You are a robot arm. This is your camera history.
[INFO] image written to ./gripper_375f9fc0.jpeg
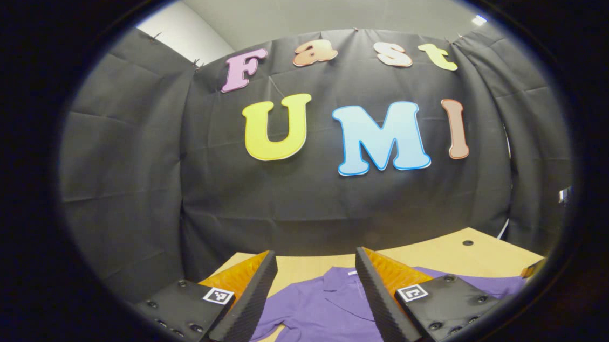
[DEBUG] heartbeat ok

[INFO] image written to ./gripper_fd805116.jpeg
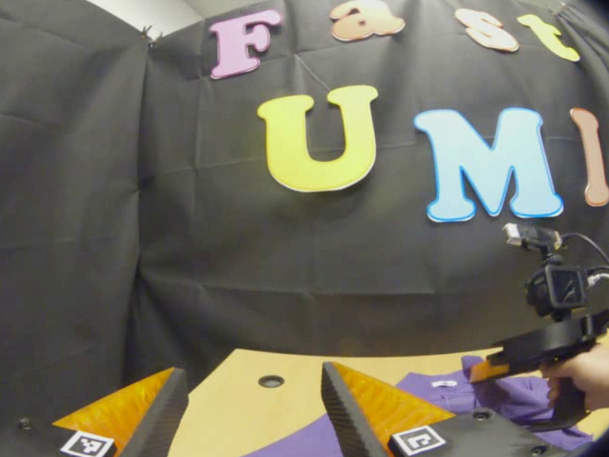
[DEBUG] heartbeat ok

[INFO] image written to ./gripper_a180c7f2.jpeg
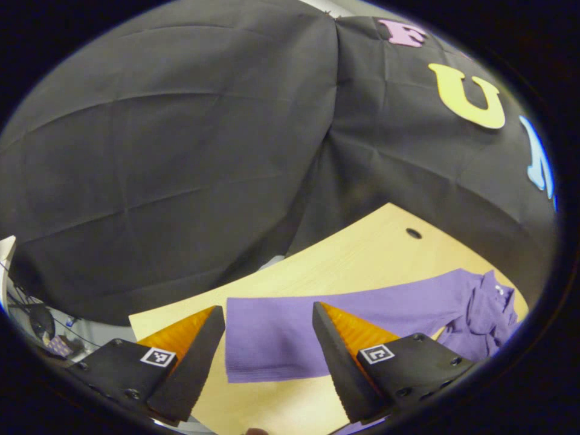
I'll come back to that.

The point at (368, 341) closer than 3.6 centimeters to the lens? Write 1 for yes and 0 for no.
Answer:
0
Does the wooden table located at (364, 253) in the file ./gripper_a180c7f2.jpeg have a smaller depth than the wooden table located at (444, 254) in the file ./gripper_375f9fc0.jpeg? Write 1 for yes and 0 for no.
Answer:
1
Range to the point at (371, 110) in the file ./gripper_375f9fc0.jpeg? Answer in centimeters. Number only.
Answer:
68.6
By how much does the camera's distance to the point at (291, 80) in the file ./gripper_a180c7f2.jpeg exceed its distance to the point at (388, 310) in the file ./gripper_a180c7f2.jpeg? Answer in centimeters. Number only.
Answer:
42.2
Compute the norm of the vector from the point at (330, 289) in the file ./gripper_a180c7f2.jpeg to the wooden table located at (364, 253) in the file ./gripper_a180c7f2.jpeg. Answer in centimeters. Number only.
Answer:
13.3
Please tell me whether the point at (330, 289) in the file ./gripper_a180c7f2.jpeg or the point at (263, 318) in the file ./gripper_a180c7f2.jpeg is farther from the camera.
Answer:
point at (330, 289) in the file ./gripper_a180c7f2.jpeg
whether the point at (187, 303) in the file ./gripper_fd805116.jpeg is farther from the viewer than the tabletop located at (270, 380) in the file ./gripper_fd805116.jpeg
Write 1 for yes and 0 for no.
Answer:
1
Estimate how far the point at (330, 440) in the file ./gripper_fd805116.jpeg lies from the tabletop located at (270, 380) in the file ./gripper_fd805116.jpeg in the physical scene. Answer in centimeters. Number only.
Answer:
23.9
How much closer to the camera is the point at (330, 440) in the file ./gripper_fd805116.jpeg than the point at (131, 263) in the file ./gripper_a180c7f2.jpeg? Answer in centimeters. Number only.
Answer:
14.6
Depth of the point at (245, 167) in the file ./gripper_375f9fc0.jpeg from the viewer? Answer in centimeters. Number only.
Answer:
78.4
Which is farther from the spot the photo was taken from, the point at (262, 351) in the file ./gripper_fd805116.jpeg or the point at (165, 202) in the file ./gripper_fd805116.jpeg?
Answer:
point at (165, 202) in the file ./gripper_fd805116.jpeg
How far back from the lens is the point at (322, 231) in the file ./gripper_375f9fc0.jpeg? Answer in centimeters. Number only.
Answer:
66.6
